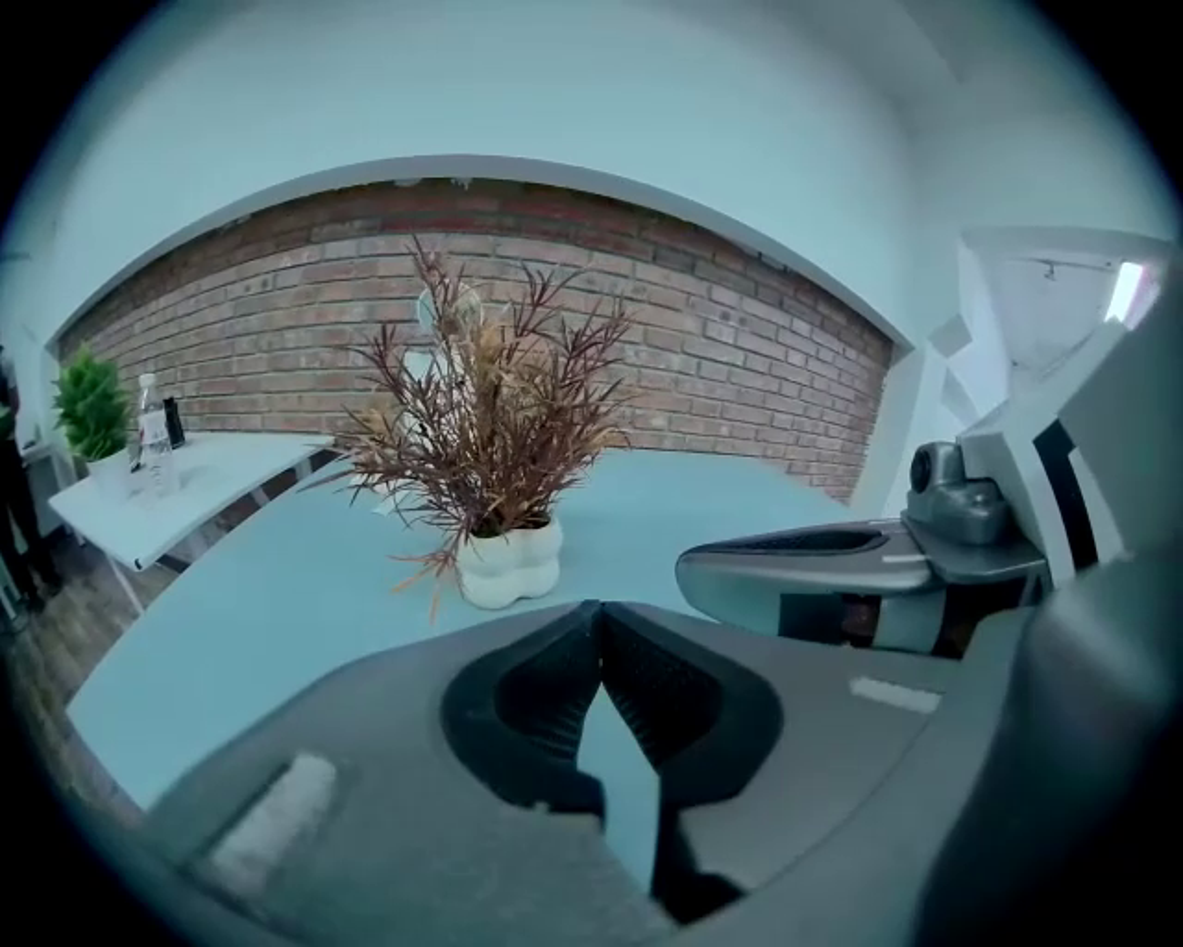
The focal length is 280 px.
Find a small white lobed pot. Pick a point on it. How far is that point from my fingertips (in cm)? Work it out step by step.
Where the fingertips would meet: at (612, 597), depth ≈ 11.0 cm
Small white lobed pot: at (509, 561), depth ≈ 21.3 cm
Forward = object depth − fingertip depth = 21.3 − 11.0 = 10.3 cm
Right of the fingertips ≈ -7.5 cm
Down from the fingertips ≈ 2.1 cm
Straight-line distance = √(forward² + right² + down²) = √(10.3² + (-7.5)² + 2.1²) = 12.9 cm
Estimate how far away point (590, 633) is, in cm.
9.3
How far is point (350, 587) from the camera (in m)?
0.21
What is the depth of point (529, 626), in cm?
8.0
